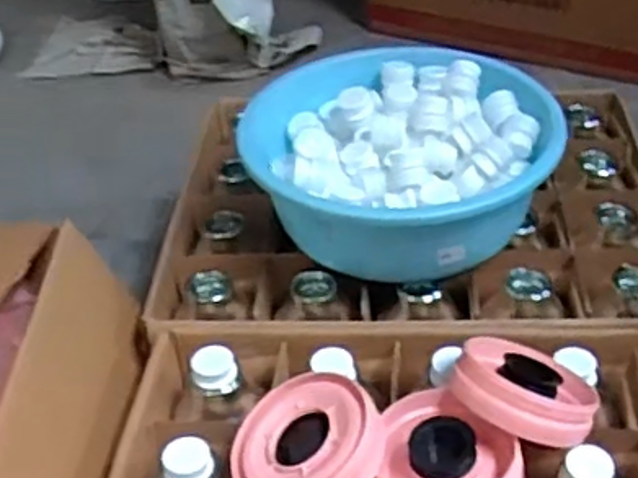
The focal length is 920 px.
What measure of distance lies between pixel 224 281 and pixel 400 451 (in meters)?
0.344

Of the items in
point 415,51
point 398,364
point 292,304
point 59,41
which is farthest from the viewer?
point 59,41

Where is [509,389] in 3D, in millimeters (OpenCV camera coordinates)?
(170, 134, 810)

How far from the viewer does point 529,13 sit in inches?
77.50

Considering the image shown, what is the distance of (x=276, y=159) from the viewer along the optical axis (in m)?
1.125

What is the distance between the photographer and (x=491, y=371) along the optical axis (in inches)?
32.23

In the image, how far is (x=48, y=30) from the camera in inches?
89.42

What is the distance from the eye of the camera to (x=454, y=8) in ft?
6.631

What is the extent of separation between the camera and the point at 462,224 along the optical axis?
994 mm

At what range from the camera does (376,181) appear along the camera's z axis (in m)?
1.074

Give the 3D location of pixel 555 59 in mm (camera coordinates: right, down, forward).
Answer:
(516, -392, 1993)

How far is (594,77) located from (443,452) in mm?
1368

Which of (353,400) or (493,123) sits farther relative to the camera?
(493,123)

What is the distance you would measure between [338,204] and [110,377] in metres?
0.301

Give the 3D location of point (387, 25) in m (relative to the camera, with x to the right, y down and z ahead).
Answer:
(0.155, -0.482, 2.089)

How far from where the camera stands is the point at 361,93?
1173mm

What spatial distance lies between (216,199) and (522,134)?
1.412ft

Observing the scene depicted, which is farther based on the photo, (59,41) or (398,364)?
(59,41)

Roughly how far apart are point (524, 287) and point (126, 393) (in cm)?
45.6

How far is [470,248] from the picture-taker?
1022mm

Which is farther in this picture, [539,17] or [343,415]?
[539,17]

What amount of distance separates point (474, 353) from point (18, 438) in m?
0.406

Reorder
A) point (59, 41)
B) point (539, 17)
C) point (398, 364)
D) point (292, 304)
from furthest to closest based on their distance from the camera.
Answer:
point (59, 41)
point (539, 17)
point (292, 304)
point (398, 364)
